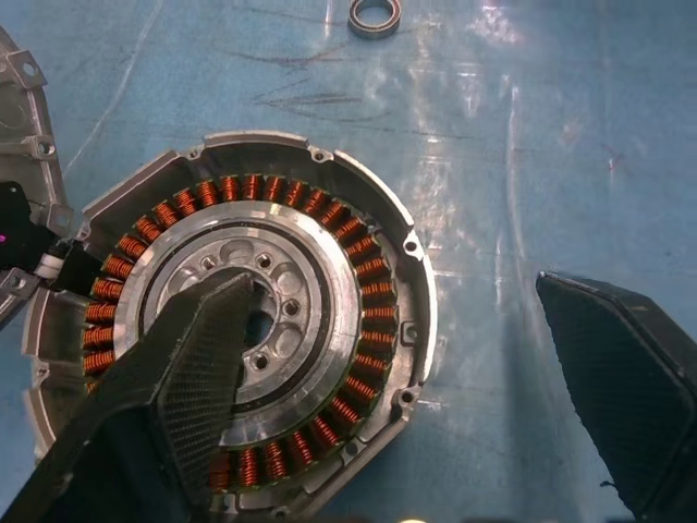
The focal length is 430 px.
- Quick one: point <408, 171> or point <532, 460>, which is farther out from the camera? Return JSON.
- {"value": "point <408, 171>"}
- Quick one: point <477, 471> or point <363, 89>, which is farther out from the camera? Return JSON.
- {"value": "point <363, 89>"}
- Quick one: point <168, 250> or point <453, 46>, which is farther out from the camera? Return JSON.
- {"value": "point <453, 46>"}
- At what distance from the camera does point <111, 359> appear? Report lengths in inches. No need to be exact. Return JSON.
- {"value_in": 4}
